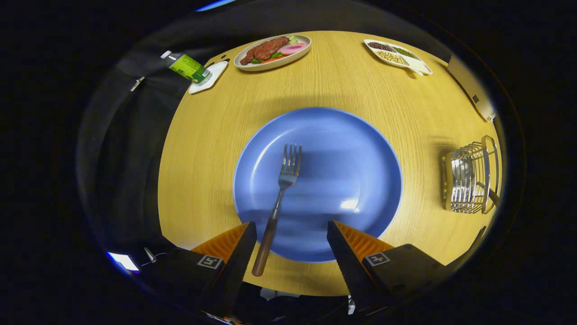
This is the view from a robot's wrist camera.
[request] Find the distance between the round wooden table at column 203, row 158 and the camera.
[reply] 243 mm
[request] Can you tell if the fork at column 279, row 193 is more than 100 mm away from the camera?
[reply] yep
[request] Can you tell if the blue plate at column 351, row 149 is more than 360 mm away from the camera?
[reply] nope
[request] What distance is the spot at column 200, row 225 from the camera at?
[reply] 224 mm
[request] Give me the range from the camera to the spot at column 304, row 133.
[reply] 191 mm
